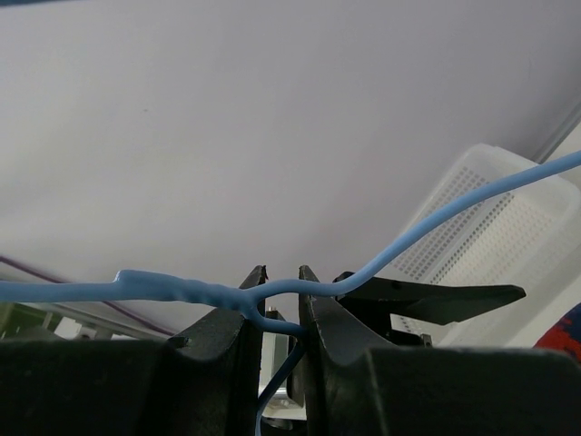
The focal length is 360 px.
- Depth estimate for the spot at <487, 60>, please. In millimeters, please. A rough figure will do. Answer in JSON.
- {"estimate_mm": 602}
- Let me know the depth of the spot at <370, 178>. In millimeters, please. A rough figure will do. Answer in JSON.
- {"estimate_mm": 679}
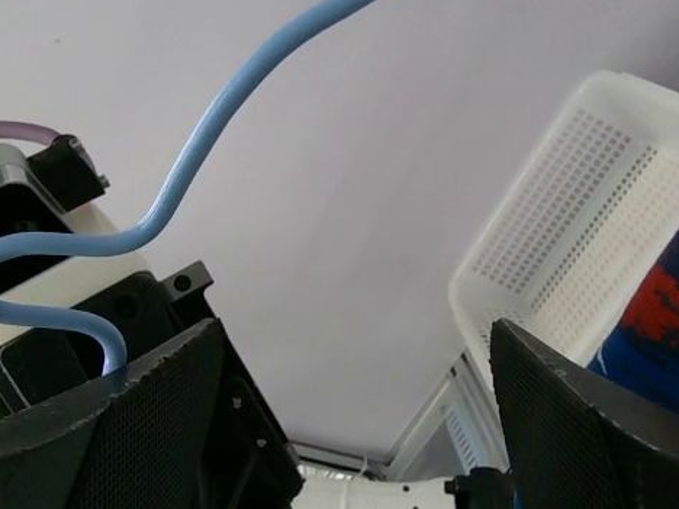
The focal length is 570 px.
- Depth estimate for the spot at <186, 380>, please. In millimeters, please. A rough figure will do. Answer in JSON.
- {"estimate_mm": 118}
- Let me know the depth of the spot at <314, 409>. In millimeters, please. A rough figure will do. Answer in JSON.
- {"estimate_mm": 875}
